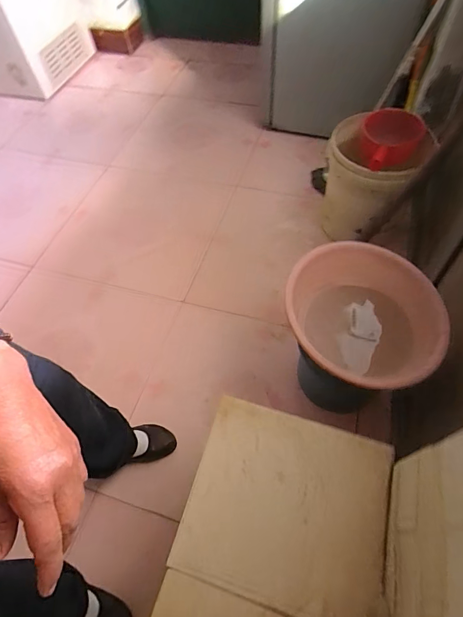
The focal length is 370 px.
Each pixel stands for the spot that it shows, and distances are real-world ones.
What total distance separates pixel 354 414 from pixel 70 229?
48.84 inches

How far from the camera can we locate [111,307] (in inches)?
50.20

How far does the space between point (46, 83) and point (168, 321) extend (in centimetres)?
161.2

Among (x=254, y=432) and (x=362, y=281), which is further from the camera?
(x=362, y=281)

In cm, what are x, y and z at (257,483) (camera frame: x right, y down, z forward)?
(4.2, 28.1, 59.9)

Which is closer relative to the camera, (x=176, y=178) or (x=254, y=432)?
(x=254, y=432)

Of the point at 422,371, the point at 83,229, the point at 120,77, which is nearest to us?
the point at 422,371

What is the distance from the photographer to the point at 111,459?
0.871 meters

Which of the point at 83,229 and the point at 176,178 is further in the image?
the point at 176,178

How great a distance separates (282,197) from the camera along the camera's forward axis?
153.2cm

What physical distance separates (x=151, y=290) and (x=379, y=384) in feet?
2.715

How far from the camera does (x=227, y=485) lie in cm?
60.1

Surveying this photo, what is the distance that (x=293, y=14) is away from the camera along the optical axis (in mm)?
1582

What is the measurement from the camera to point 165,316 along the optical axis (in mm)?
1230

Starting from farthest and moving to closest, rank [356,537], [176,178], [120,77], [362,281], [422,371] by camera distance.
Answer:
[120,77] → [176,178] → [362,281] → [422,371] → [356,537]

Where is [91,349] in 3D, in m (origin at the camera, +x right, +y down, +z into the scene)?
(-0.458, 0.134, 1.220)

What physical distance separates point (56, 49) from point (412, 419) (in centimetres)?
234.9

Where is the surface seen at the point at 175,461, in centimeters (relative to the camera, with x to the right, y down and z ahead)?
(-14.6, 40.0, 97.6)

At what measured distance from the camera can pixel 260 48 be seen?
2.022m

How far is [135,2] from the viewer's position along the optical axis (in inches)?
79.46

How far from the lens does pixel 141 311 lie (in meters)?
1.247

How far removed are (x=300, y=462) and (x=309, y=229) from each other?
3.334 feet

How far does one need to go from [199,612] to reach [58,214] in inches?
58.41
